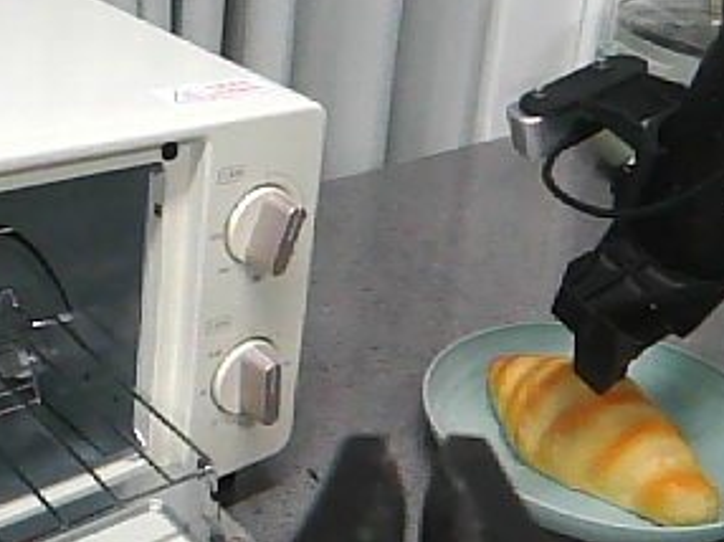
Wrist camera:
Prompt: How long is the bread in reality? Answer in a sentence.
Response: Judging from the image, the bread is about 0.131 m long.

Prompt: Before I pick it up, is the bread wider than 0.15 m? Yes or no?
Response: No.

Prompt: How far away does the bread sit from the point where this was shot? Answer in a sentence.
Response: The bread is at a depth of 0.628 m.

